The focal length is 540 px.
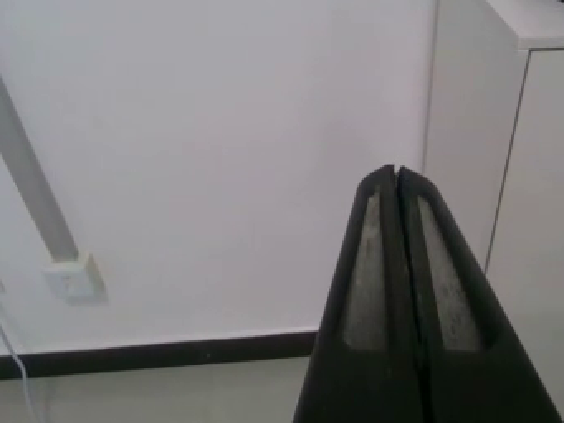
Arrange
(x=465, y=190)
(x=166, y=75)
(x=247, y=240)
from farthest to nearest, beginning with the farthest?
1. (x=247, y=240)
2. (x=166, y=75)
3. (x=465, y=190)

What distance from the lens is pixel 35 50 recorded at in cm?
53.1

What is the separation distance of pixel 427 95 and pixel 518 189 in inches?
8.46

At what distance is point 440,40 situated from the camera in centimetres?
48.0

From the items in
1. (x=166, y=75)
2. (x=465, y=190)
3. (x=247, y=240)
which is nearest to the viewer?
(x=465, y=190)

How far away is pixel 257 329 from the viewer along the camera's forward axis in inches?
30.36

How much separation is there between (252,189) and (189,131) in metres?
0.097

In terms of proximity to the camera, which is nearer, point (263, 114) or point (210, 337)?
point (263, 114)

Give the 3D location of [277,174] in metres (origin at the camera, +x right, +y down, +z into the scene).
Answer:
(-0.004, -0.043, 0.612)

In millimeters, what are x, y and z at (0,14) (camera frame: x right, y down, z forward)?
(-250, -178, 513)

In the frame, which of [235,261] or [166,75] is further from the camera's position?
[235,261]

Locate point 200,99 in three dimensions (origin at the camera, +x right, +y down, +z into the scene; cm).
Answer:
(-8.0, -11.4, 55.8)

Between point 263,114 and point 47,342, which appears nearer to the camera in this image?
point 263,114

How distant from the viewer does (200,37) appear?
0.520 metres

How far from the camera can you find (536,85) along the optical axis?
0.311 m

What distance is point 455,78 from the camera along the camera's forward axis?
0.445 metres

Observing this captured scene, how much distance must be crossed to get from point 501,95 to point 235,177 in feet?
1.123

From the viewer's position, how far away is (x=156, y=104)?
56.1 cm

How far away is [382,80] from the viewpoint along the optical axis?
0.542 m

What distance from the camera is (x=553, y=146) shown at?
340 mm

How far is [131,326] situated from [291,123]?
38.2cm

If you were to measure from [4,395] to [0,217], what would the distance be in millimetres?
310

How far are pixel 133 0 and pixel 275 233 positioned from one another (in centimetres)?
29.9
